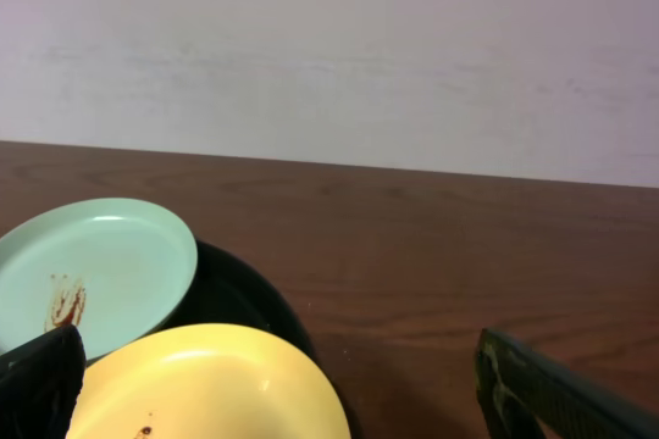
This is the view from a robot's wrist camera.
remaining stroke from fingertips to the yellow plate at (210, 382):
11.8cm
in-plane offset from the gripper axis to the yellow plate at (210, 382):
4.2cm to the left, 13.3cm down
